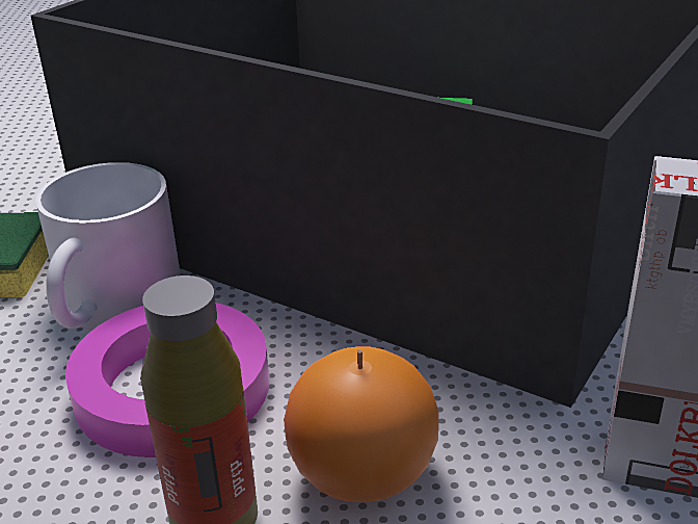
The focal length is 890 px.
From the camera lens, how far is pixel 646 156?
0.506 meters

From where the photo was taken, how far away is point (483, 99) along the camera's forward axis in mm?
787

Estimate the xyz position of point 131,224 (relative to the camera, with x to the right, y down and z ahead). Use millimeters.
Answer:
(-134, -23, 555)

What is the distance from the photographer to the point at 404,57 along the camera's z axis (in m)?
0.811

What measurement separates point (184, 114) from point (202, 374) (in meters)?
0.239

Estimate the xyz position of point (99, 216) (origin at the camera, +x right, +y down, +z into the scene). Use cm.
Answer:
(-17.4, -3.2, 62.9)

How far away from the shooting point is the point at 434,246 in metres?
0.512

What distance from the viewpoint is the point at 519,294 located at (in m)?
0.495

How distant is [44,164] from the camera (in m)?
0.801

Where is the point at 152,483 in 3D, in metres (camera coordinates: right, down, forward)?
(-0.104, 0.117, 0.476)

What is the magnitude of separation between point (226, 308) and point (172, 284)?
0.178 m

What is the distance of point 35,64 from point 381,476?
768 millimetres

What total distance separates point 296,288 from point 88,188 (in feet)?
0.523

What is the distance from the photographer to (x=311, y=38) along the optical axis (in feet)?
2.815

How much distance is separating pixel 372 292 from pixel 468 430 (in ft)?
0.355

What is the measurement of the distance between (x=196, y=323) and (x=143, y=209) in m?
0.202

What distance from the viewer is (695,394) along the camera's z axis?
420 mm

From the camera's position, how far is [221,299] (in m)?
0.617
